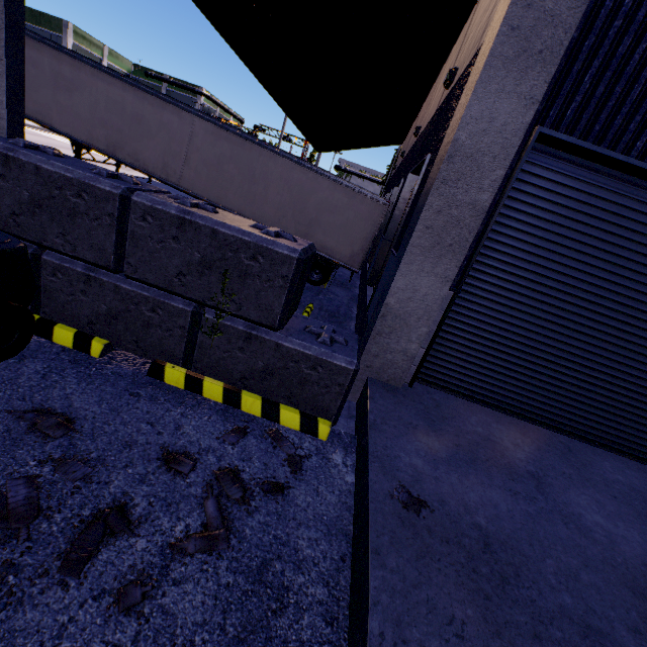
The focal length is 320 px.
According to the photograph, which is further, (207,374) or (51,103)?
(51,103)

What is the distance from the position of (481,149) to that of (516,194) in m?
0.84

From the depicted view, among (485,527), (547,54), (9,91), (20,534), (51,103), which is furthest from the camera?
(51,103)

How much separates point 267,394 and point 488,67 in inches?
170

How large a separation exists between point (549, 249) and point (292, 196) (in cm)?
951

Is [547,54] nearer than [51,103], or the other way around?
[547,54]

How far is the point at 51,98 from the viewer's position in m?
11.9

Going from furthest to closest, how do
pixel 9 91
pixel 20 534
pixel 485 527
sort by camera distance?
pixel 9 91 > pixel 485 527 > pixel 20 534

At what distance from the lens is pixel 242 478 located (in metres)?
2.89

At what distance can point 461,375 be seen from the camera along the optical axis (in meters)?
4.85

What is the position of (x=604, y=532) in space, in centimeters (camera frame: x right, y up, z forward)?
(279, -207, 321)

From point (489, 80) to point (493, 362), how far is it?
347 centimetres

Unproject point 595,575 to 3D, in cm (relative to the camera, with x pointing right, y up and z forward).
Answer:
(226, -209, 269)

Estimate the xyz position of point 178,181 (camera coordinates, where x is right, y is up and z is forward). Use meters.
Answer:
(-5.49, 5.38, 12.25)

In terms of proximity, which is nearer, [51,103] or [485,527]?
[485,527]

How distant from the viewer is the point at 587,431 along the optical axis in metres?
4.89

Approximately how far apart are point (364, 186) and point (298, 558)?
7445cm

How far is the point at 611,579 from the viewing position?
2699 millimetres

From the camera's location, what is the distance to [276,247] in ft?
11.2

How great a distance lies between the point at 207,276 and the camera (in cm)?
359

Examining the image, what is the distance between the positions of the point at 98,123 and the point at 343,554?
51.3ft

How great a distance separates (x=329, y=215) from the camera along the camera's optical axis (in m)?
12.0

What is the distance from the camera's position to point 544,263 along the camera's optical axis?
4211 mm
